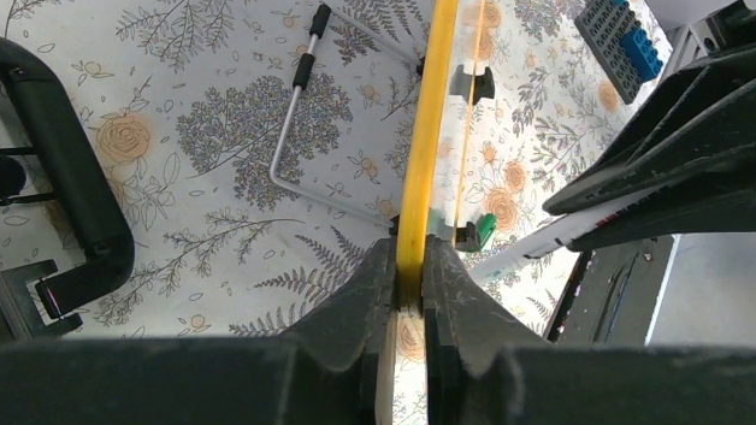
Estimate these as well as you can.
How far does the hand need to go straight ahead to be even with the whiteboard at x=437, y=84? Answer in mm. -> 23mm
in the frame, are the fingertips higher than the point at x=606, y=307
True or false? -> true
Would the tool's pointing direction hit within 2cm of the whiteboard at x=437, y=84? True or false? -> false
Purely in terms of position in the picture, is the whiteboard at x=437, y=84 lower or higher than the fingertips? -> higher
